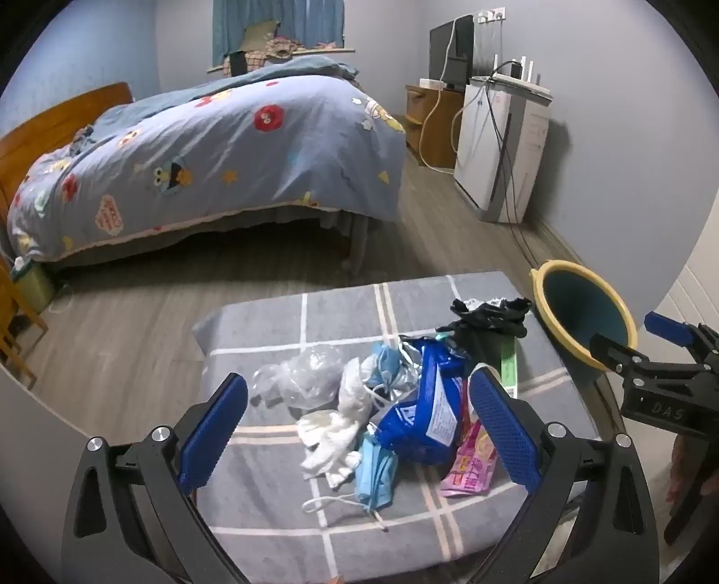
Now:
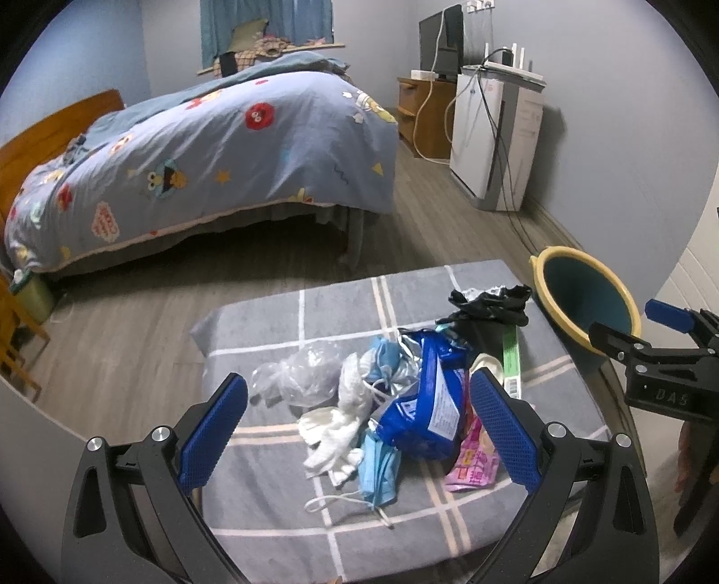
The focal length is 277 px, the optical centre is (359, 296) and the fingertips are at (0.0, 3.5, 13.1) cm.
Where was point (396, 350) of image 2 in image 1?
[396, 357]
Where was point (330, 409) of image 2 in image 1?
[330, 411]
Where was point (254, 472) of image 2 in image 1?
[251, 471]
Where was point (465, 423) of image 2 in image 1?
[461, 430]
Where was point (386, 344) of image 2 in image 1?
[387, 350]
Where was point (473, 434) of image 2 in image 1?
[470, 441]
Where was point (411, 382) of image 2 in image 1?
[410, 388]
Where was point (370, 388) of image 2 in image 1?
[370, 392]
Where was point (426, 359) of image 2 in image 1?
[426, 366]
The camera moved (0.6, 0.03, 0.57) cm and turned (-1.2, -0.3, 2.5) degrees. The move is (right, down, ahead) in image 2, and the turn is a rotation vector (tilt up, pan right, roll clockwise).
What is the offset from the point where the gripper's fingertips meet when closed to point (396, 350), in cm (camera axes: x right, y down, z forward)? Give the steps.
Same point in image 1: (396, 357)
Lens distortion: small
With the camera's turn undone = (396, 357) rotated by (1.2, 0.3, -2.5) degrees = (400, 349)
Disparity in x = 400 - 396 = 4 px, too small to triangulate
Depth ≈ 31.6 cm
Right of the camera ≈ 4.3 cm
Down from the camera ≈ 6.3 cm
Offset = (right, down, depth) - fingertips = (4.3, 6.3, 31.6) - (0.0, 3.5, 13.1) = (4.3, 2.8, 18.5) cm
Would closing now pinch that exact spot? no
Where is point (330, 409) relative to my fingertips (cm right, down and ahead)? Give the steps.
Same point in image 1: (330, 411)
Lens distortion: small
With the camera's turn undone = (330, 411) rotated by (1.2, 0.3, -2.5) degrees = (337, 405)
Disparity in x = 337 - 330 = 7 px, too small to triangulate
Depth ≈ 29.4 cm
Right of the camera ≈ -3.3 cm
Down from the camera ≈ 12.7 cm
Offset = (right, down, depth) - fingertips = (-3.3, 12.7, 29.4) - (0.0, 3.5, 13.1) = (-3.3, 9.2, 16.3) cm
Would closing now pinch that exact spot? no
